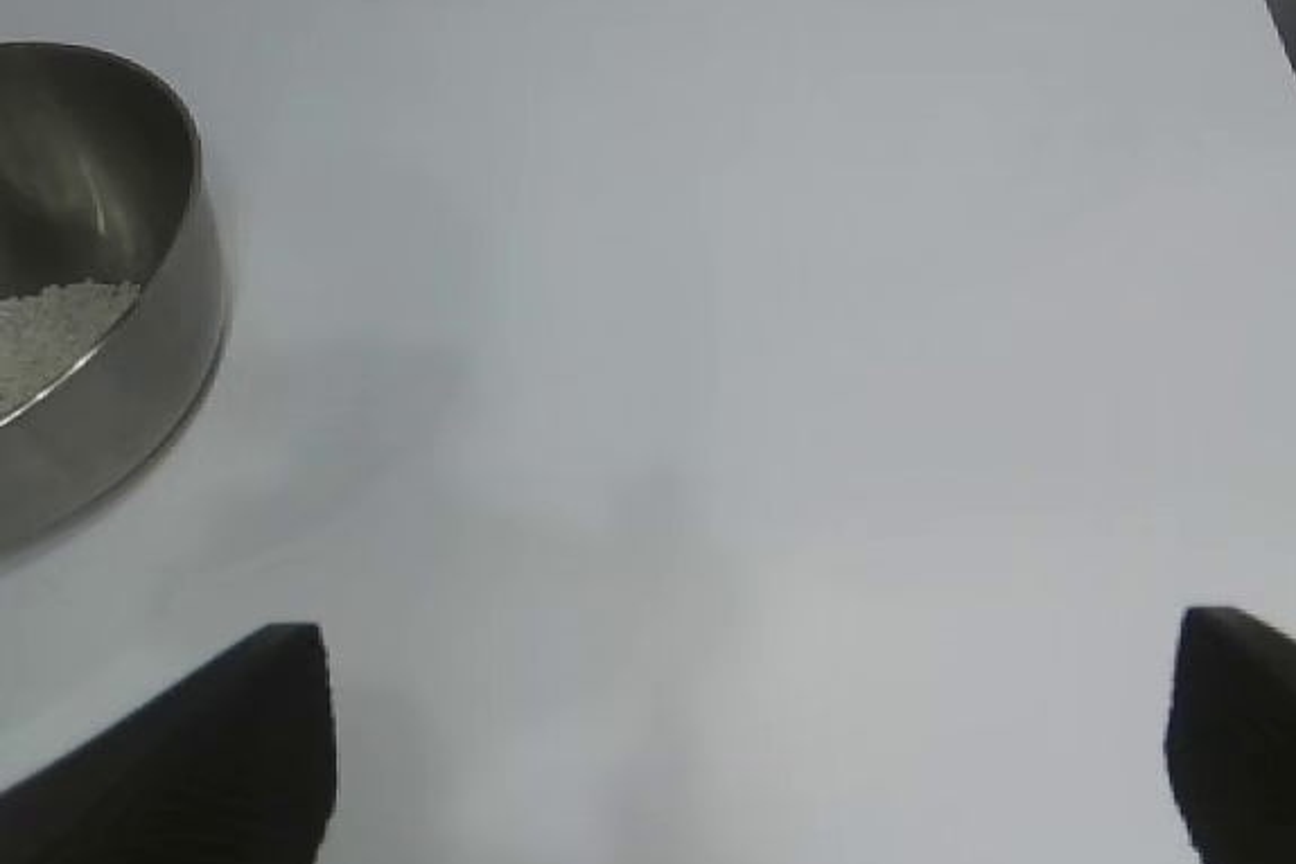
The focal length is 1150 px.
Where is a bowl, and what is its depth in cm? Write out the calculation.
Location: (102, 201)
Edge pixels: (112, 55), (112, 488)
Size in pixels = 488 − 55 = 433 px
True size ≈ 15.7 cm
Depth = focal length × true size ÷ size in pixels = 1150 × 15.7 ÷ 433 = 41.7 cm
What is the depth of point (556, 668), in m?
0.352
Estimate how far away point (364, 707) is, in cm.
34.7
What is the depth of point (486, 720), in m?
0.343
